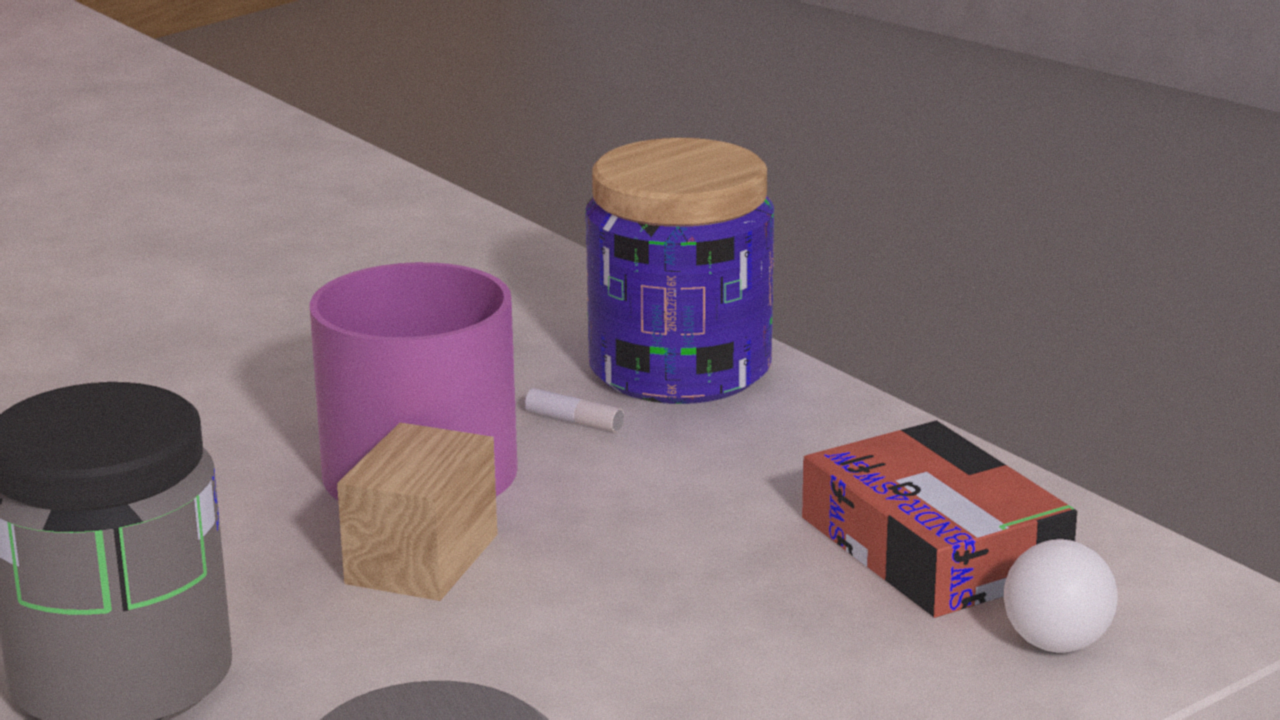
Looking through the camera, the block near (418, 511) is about 34 inches away.
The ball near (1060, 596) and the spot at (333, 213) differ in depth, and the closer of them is the ball near (1060, 596).
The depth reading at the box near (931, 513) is 34 inches.
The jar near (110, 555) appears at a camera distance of 30 inches.
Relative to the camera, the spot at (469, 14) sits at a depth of 162 inches.
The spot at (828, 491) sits 36 inches from the camera.
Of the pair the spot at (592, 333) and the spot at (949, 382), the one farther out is the spot at (949, 382).
